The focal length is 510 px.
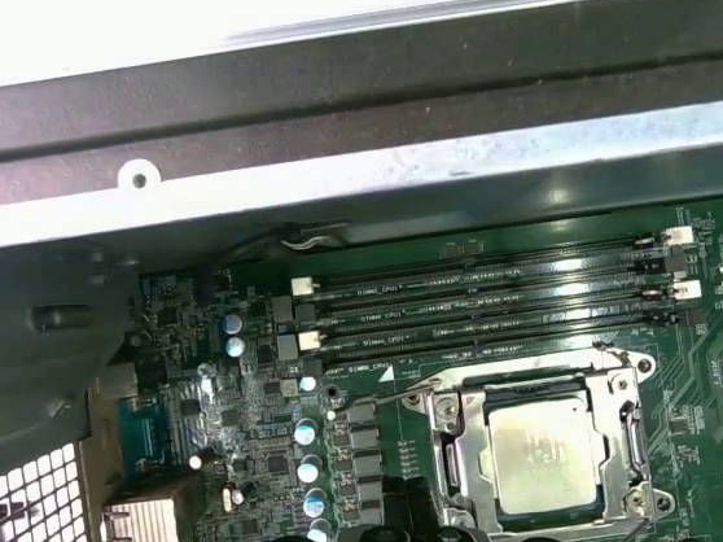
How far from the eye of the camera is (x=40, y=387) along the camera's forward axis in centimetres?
13.2

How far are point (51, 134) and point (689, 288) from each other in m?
0.20

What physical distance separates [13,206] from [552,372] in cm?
18.9

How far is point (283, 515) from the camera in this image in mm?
205

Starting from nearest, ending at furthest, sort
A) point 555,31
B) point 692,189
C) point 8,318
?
1. point 555,31
2. point 8,318
3. point 692,189

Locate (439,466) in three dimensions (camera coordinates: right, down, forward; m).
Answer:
(0.031, 0.077, 0.199)

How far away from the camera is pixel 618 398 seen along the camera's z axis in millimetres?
196

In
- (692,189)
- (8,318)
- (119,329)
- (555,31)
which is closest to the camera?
(555,31)

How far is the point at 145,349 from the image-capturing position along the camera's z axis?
0.676ft

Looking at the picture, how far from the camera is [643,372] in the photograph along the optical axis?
0.660 ft

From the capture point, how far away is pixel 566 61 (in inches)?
2.31

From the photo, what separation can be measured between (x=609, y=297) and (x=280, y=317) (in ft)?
0.43

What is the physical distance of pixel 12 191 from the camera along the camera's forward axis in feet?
0.20

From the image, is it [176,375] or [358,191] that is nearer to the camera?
[358,191]

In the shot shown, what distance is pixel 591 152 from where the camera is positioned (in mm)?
60

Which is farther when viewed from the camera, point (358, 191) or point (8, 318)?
point (8, 318)

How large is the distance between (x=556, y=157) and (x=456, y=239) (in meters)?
0.15

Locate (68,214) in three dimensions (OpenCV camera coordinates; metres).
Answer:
(-0.035, -0.007, 0.062)

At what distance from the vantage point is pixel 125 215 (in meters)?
0.06

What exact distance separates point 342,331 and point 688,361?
14.1 cm

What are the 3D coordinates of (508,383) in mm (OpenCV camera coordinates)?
(59, 45, 201)

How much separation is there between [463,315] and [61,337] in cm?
13.9

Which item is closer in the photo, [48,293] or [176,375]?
[48,293]
